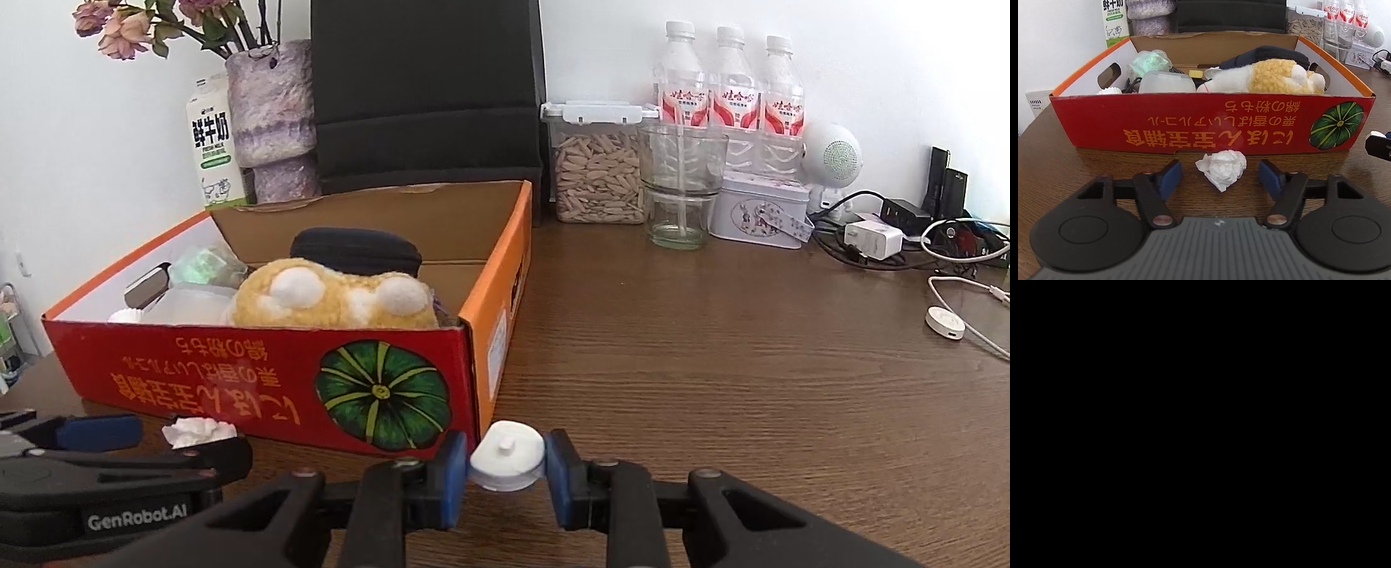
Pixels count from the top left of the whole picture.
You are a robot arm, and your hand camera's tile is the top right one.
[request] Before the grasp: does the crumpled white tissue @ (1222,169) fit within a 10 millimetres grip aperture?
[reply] No
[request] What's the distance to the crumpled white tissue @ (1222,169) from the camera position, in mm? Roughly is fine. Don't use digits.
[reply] One hundred forty-two millimetres
